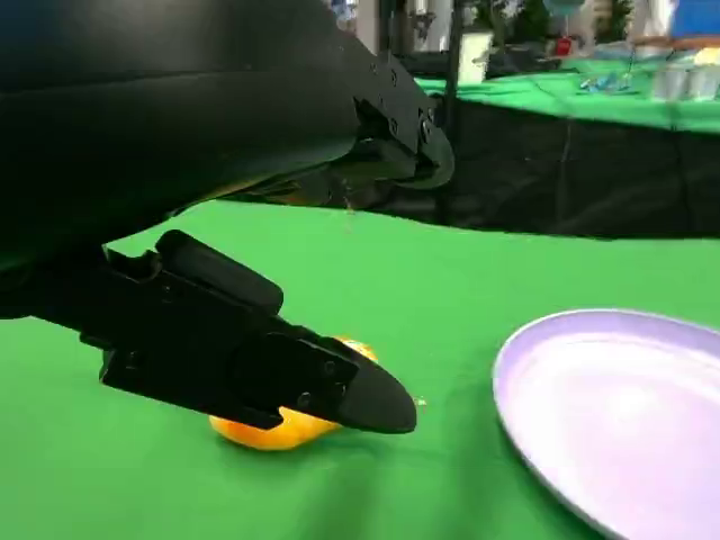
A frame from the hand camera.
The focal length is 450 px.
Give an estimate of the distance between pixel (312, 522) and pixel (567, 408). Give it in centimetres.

roughly 17 cm

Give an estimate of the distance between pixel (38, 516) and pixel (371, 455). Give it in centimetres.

roughly 17 cm

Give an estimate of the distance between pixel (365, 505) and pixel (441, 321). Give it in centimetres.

roughly 17 cm

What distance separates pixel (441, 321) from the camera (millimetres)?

Its depth is about 362 mm.

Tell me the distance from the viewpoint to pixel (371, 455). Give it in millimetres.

Around 249 mm.

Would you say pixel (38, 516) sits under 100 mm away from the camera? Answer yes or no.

No.

